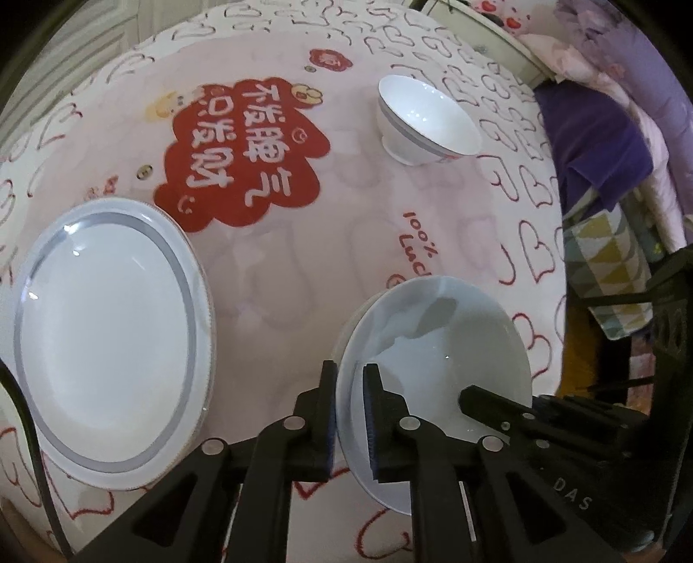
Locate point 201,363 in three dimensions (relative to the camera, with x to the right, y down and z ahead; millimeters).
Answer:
(-98, 44, 165)

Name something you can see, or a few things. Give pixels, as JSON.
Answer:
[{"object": "plates", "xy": [108, 346]}]

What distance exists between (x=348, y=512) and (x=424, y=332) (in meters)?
0.156

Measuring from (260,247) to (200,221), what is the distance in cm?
5.5

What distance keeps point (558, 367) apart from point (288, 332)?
0.321 metres

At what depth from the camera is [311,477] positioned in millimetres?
66

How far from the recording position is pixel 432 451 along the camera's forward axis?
63 mm

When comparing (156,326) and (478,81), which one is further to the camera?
(478,81)

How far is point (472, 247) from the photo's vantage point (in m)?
0.254

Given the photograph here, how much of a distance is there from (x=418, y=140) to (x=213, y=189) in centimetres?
18.6

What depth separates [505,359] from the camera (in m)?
0.150

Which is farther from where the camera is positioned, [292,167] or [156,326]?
[292,167]

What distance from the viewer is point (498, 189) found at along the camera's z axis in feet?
0.965

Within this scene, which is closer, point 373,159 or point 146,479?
point 146,479

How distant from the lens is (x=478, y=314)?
0.150 meters

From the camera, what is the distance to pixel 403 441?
0.072 m

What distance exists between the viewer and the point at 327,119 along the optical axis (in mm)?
243

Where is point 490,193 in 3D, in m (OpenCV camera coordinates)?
(0.176, -0.127, 0.286)
